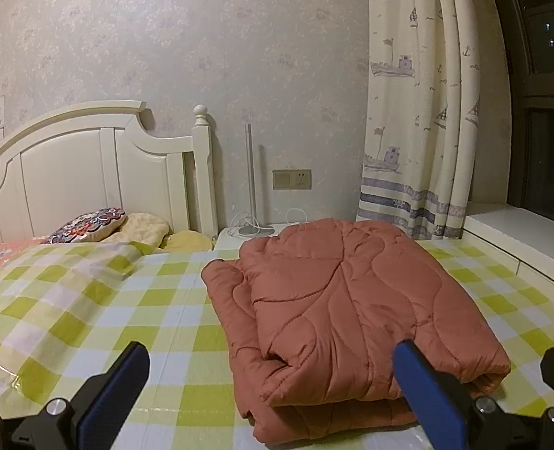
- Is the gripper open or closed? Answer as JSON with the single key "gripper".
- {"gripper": "open"}
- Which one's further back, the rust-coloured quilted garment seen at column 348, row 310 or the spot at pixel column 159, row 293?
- the spot at pixel column 159, row 293
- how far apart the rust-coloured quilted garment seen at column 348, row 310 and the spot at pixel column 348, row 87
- approximately 1.291m
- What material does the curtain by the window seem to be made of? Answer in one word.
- fabric
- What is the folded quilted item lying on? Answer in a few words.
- a checked bed sheet
